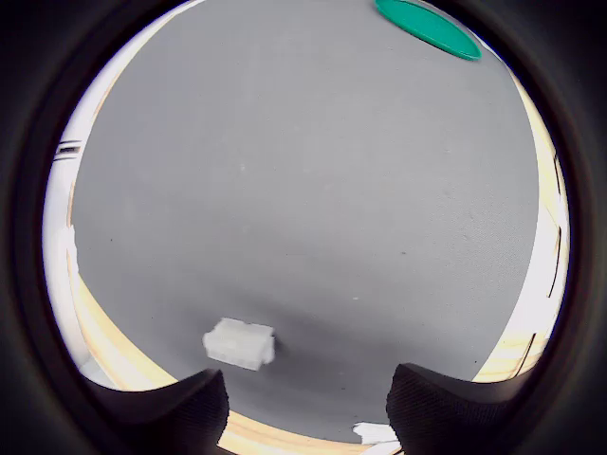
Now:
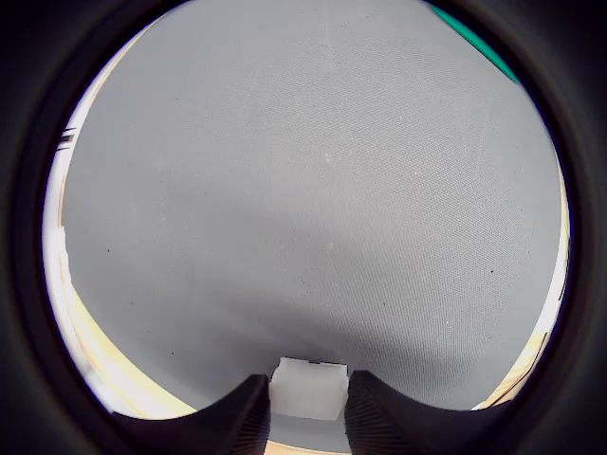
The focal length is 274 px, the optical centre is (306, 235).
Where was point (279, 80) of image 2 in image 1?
[219, 113]
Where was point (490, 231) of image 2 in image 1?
[395, 215]
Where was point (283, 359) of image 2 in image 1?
[223, 319]
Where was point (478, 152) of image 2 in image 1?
[379, 144]
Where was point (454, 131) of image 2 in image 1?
[351, 130]
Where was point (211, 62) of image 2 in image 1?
[179, 99]
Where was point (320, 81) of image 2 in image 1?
[244, 111]
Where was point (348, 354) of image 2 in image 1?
[267, 316]
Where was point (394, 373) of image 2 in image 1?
[311, 343]
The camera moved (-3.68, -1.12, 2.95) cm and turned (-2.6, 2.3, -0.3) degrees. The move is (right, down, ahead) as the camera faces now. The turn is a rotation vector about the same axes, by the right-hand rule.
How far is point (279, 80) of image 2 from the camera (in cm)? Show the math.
Same point in image 1: (219, 113)
Lens distortion: too large to triangulate
Depth by eye: about 7.5 cm
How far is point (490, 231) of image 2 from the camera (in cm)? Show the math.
Same point in image 1: (395, 215)
Lens distortion: too large to triangulate
Depth by eye: about 7.3 cm
